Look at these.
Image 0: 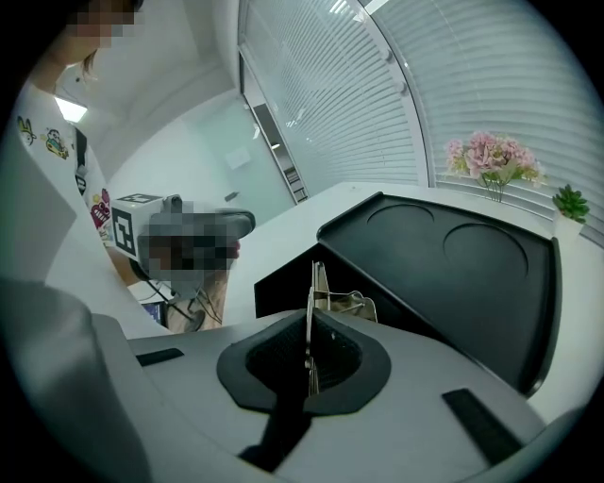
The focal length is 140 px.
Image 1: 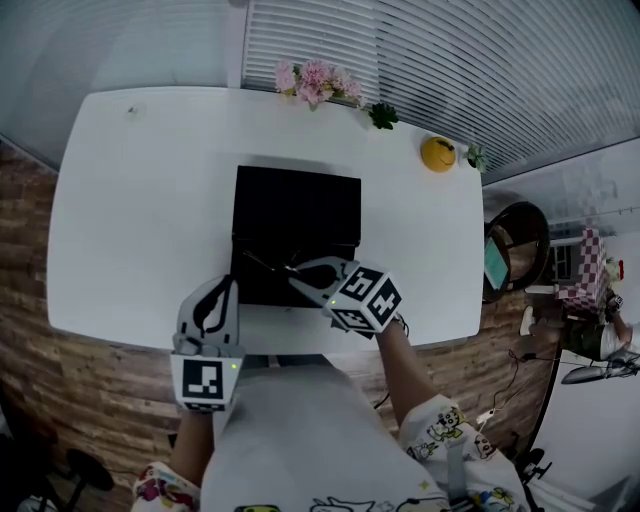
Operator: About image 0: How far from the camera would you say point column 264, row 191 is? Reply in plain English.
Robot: Point column 264, row 191 is at a depth of 1987 mm.
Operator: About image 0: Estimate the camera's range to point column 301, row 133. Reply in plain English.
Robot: The range from the camera to point column 301, row 133 is 815 mm.
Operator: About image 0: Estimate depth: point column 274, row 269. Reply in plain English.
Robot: From where the picture was taken, point column 274, row 269 is about 303 mm away.
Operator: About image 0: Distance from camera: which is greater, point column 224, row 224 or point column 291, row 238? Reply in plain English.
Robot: Of point column 224, row 224 and point column 291, row 238, the camera is farther from point column 291, row 238.
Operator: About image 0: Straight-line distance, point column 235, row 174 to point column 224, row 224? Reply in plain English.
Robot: From point column 235, row 174 to point column 224, row 224 it is 2083 mm.
